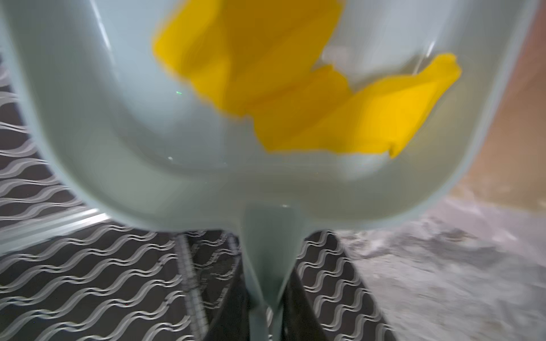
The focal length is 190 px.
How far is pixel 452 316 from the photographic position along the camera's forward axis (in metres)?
0.324

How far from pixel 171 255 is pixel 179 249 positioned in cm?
2.0

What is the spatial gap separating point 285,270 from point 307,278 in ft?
1.761

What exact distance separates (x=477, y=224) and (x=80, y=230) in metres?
0.788

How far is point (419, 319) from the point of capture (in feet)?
1.242

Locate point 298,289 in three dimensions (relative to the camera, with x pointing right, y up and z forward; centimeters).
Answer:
(1.2, -4.7, 7.5)

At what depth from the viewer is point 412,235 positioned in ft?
1.156

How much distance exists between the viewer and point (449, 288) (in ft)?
1.047

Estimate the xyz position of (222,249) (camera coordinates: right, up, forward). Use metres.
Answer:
(-0.123, -0.220, 0.511)

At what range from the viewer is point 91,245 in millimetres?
457

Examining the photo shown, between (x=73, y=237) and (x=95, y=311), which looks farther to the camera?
(x=73, y=237)

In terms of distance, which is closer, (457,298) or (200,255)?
(457,298)

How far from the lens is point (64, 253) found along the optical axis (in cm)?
43.7

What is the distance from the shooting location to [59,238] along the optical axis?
453mm

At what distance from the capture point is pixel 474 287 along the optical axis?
28.9 cm

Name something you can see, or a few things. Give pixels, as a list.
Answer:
- pale blue dustpan [118, 118]

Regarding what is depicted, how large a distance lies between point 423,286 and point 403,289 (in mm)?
48
